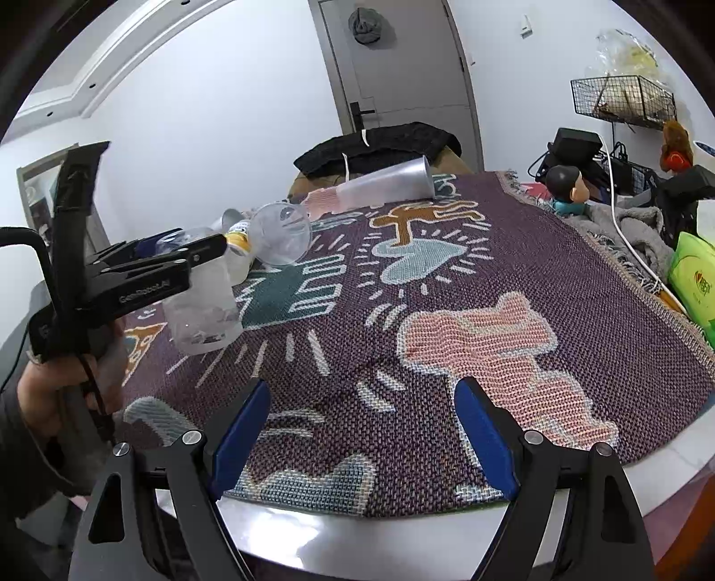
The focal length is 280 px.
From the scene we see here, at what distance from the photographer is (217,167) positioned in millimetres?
1640

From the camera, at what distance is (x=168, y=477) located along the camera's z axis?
49 mm

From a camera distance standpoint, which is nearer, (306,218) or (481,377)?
(481,377)

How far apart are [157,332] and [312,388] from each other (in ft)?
0.877

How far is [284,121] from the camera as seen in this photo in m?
1.466

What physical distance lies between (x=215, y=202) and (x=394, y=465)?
2.216 m

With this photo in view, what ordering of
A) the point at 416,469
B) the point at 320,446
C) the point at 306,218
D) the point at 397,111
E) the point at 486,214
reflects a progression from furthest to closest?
the point at 397,111, the point at 486,214, the point at 306,218, the point at 320,446, the point at 416,469

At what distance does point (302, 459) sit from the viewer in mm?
132

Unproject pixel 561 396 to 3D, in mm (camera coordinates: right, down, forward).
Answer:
(114, 51, 121)

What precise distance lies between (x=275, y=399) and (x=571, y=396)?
18.8cm

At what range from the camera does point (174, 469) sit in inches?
2.06

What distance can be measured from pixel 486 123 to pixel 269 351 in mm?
1753

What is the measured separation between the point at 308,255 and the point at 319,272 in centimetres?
6.2

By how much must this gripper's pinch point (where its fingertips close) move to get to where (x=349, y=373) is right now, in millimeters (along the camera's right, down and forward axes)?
(-9, 8, 51)

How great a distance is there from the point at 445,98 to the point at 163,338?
188.3 centimetres

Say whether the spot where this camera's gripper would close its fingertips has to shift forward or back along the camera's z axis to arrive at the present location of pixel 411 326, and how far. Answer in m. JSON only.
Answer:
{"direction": "forward", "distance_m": 0.070}

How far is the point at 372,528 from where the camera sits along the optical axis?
0.323 feet

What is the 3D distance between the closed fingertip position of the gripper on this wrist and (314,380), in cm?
6.1

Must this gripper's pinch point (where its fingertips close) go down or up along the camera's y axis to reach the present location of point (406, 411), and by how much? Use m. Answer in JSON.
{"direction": "down", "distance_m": 0.023}

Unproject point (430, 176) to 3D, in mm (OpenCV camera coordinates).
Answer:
(121, -231, 439)

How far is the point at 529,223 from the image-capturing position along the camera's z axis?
1.024ft

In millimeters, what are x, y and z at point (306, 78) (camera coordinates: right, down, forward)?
(-355, -1460, 1288)

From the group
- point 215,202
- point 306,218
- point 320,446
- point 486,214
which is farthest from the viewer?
point 215,202

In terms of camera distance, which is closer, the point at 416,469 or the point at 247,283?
the point at 416,469

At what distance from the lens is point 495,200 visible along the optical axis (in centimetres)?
42.0

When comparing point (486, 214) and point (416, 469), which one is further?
point (486, 214)

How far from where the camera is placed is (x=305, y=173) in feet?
2.444
